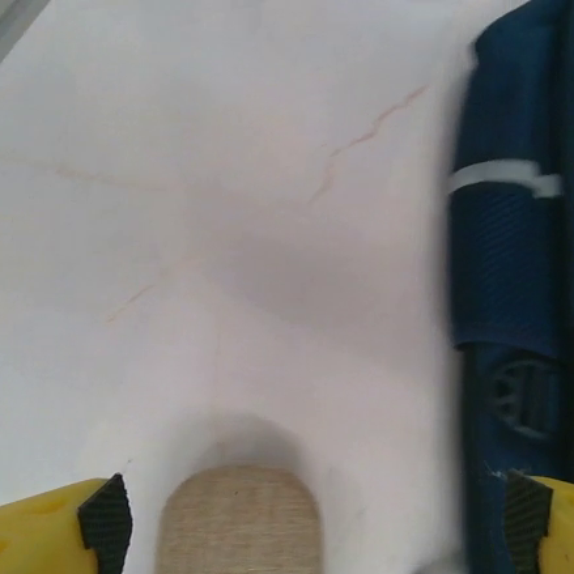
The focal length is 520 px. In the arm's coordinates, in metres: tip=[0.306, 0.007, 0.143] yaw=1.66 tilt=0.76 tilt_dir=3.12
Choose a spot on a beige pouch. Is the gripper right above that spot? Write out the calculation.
Beige pouch: pixel (238, 549)
Where the gripper would land: (287, 491)
Error right in the image ~ -0.018 m
Error up in the image ~ -0.019 m
Image right, in the arm's axes = (cos(yaw), sin(yaw)) = (cos(1.66), sin(1.66)) = (-0.089, 0.996)
Image up, in the arm's axes = (-sin(yaw), cos(yaw)) = (-0.996, -0.089)
Move = error right * image right + error up * image up = -0.018 * (-0.089, 0.996) + (-0.019) * (-0.996, -0.089) = (0.021, -0.016) m
Target = tip + move = (0.306, 0.007) + (0.021, -0.016) = (0.327, -0.009) m
Distance to move = sqrt(0.021**2 + (-0.016)**2) = 0.026 m
Lined up (within 0.02 m)? 0.026 >= 0.02, so no
